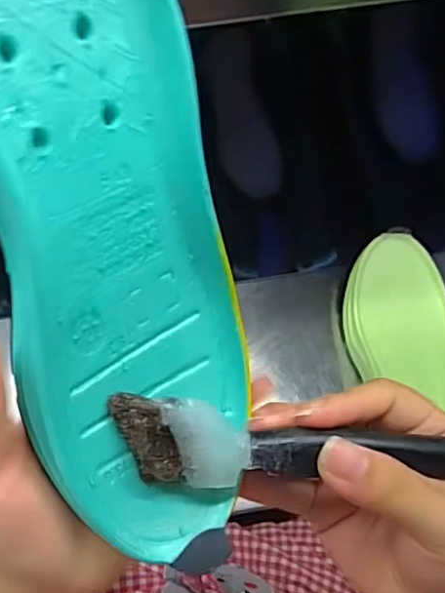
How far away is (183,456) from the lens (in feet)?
0.642

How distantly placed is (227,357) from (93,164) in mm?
87

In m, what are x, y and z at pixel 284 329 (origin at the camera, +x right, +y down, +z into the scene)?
(0.061, 0.043, 0.622)

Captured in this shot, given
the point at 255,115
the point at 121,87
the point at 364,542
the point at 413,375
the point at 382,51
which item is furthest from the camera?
the point at 382,51

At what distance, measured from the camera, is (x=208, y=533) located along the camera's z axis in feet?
0.673

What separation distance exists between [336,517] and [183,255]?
130 millimetres

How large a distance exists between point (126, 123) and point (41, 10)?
3.7 centimetres

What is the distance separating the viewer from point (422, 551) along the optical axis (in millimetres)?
202

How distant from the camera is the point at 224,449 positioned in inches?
7.91

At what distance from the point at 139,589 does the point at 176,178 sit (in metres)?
0.352

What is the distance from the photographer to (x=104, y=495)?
0.608ft

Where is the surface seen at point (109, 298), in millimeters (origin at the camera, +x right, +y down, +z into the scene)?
(-39, 2, 189)

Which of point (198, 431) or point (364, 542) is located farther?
point (364, 542)

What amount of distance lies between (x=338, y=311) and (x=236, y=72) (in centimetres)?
30.0

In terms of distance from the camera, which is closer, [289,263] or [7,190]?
[7,190]

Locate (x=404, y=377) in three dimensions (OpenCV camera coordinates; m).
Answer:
(0.170, 0.088, 0.577)

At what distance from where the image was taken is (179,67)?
0.184 m

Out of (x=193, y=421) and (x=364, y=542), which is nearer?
(x=193, y=421)

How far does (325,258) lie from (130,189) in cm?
53.8

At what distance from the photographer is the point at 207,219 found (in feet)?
0.663

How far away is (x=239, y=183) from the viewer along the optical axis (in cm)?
73.7

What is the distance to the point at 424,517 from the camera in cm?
19.6

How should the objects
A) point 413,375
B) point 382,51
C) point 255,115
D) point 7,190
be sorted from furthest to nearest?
point 382,51 > point 255,115 > point 413,375 > point 7,190
